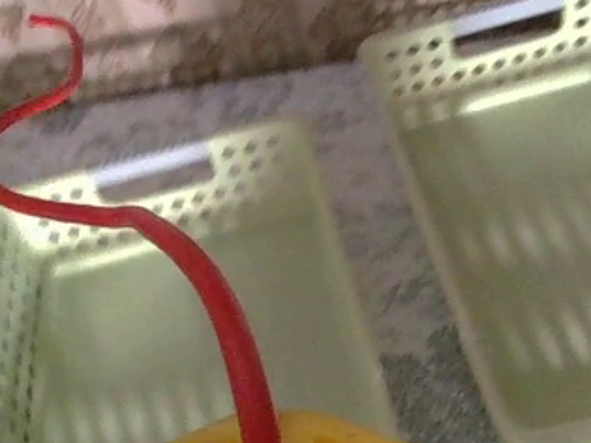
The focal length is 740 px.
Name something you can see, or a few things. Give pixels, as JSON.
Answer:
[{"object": "red cable", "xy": [197, 265]}]

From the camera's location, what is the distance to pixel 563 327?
1.384 ft

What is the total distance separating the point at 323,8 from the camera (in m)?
0.589

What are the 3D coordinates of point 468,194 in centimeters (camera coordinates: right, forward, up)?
(11.5, 49.4, 1.9)

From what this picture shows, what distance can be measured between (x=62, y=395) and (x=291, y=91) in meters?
0.296

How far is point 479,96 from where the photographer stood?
533mm

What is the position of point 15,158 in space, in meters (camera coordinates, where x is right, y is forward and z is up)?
(-0.241, 0.621, 0.054)

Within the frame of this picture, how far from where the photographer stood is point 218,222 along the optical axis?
1.677ft

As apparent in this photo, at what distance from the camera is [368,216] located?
0.503 meters

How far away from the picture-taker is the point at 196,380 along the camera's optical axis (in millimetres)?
448

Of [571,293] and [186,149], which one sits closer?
[571,293]

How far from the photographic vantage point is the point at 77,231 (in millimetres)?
501

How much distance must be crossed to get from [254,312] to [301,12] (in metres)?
0.260

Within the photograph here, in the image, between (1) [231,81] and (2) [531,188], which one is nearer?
(2) [531,188]

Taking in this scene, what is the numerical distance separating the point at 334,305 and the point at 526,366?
0.116m

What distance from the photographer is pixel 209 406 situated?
0.436 metres

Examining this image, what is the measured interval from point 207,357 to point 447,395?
144mm

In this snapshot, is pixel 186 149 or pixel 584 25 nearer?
pixel 186 149
